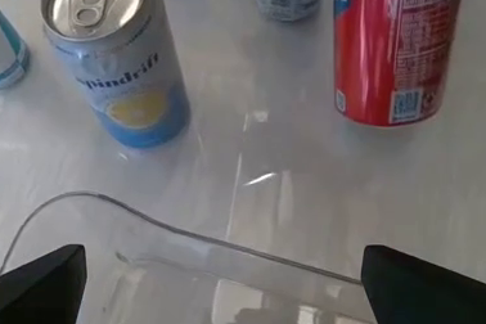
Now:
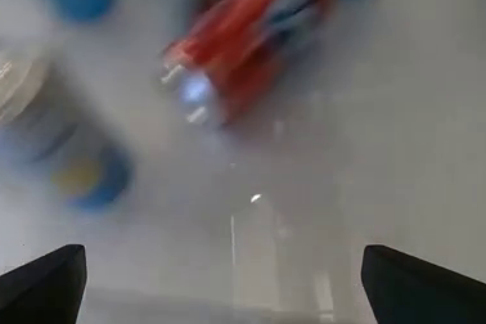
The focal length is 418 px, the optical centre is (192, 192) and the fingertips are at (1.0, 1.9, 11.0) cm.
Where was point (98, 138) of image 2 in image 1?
[174, 73]
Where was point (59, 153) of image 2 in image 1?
[136, 81]
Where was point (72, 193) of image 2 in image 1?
[127, 127]
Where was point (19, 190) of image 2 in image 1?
[70, 116]
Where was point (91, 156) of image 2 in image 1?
[164, 90]
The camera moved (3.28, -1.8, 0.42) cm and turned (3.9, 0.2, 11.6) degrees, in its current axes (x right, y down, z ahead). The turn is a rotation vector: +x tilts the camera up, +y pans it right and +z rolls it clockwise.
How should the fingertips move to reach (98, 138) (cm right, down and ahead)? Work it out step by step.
In image 1: (174, 73)
Lens distortion: small
Corrected for the turn = (174, 73) rotated by (-3.9, -0.2, -11.6) degrees = (153, 109)
Parallax in x = 153 − 98 = 55 px
Pixels from centre = 153 − 192 = -39 px
Depth = (focal length × move right − pixels from centre × move ahead) / parallax = (418 × 3.28 − (-39) × 0.42) / 55 = (1371.04 − (-16.38)) / 55 = 1387.42 / 55 = 25.2 cm
Right of the camera = (x − centre x) × depth / focal length = (98 − 192) × 25.2 / 418 = -5.7 cm
Down from the camera = (y − centre y) × depth / focal length = (138 − 192) × 25.2 / 418 = -3.3 cm
Offset = (right, down, depth) − fingertips = (-5.7, -3.3, 25.2) − (1.0, 1.9, 11.0) = (-6.7, -5.2, 14.2) cm
Between the fingers? no
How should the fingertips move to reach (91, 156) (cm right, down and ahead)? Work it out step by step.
In image 1: (164, 90)
Lens distortion: small
Corrected for the turn = (164, 90) rotated by (-3.9, -0.2, -11.6) degrees = (146, 127)
Parallax in x = 146 − 91 = 55 px
Pixels from centre = 146 − 192 = -46 px
Depth = (focal length × move right − pixels from centre × move ahead) / parallax = (418 × 3.28 − (-46) × 0.42) / 55 = (1371.04 − (-19.32)) / 55 = 1390.36 / 55 = 25.3 cm
Right of the camera = (x − centre x) × depth / focal length = (91 − 192) × 25.3 / 418 = -6.1 cm
Down from the camera = (y − centre y) × depth / focal length = (156 − 192) × 25.3 / 418 = -2.2 cm
Offset = (right, down, depth) − fingertips = (-6.1, -2.2, 25.3) − (1.0, 1.9, 11.0) = (-7.1, -4.1, 14.3) cm
Between the fingers? no
